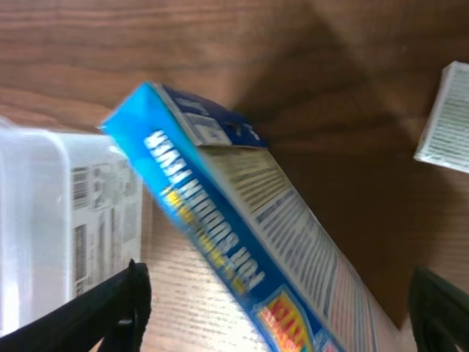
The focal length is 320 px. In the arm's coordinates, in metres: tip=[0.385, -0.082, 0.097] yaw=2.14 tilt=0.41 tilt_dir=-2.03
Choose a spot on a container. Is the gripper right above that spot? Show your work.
Container: pixel (57, 189)
Going straight down, the gripper lands at: (283, 279)
Error right in the picture ≈ -0.123 m
Error up in the picture ≈ 0.022 m
Picture right, in the arm's axes = (cos(yaw), sin(yaw)) = (cos(2.14), sin(2.14)) = (-0.539, 0.842)
Picture up, in the arm's axes = (-sin(yaw), cos(yaw)) = (-0.842, -0.539)
Move = error right × picture right + error up × picture up = -0.123 × (-0.539, 0.842) + 0.022 × (-0.842, -0.539) = (0.048, -0.115) m
New position = tip + move = (0.385, -0.082) + (0.048, -0.115) = (0.433, -0.197) m
Length of the move = √(0.048² + (-0.115)²) = 0.125 m
Lined up (within 0.02 m)? 0.125 ≥ 0.02, so no
